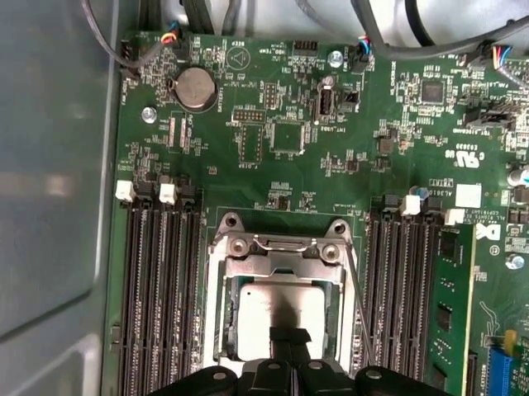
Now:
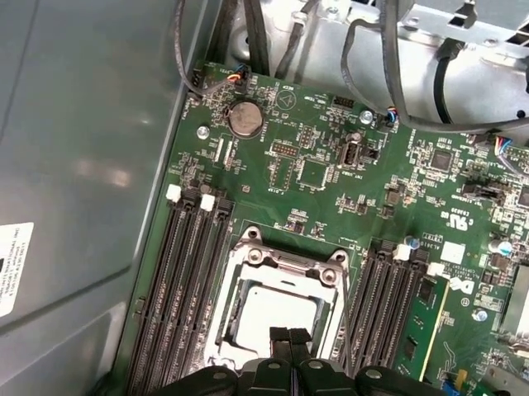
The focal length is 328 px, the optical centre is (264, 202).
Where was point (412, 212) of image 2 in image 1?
[412, 158]
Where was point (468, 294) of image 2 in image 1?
[496, 241]
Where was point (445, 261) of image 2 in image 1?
[462, 208]
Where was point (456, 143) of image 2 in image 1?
[446, 69]
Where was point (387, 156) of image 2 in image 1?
[368, 99]
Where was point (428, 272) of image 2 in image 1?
[446, 223]
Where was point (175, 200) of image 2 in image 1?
[129, 199]
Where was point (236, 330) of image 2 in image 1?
[236, 339]
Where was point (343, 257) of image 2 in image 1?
[343, 227]
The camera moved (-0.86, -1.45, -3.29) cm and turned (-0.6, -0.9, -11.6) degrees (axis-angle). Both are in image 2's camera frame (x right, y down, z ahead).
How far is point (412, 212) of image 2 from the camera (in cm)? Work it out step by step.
Match in image 1: (412, 158)
Lens distortion: small
Without the rotation = (412, 158) rotated by (0.6, 0.9, 11.6) degrees = (425, 186)
Shift in y = 186 − 212 = -26 px
Pixels from centre = 186 − 202 = -16 px
Depth = (focal length × move down − pixels from centre × move ahead) / shift = (328 × (-1.45) − (-16) × (-3.29)) / (-26) = (-475.6 − 52.64) / (-26) = -528.24 / (-26) = 20.3 cm
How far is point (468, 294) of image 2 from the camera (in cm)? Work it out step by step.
Match in image 1: (496, 241)
Lens distortion: small
Without the rotation = (496, 241) rotated by (0.6, 0.9, 11.6) degrees = (491, 285)
Shift in x = 491 − 468 = 23 px
Pixels from centre = 491 − 264 = 227 px
Depth = (focal length × move right − pixels from centre × move ahead) / shift = (328 × (-0.86) − 227 × (-3.29)) / 23 = (-282.08 − (-746.83)) / 23 = 464.75 / 23 = 20.2 cm
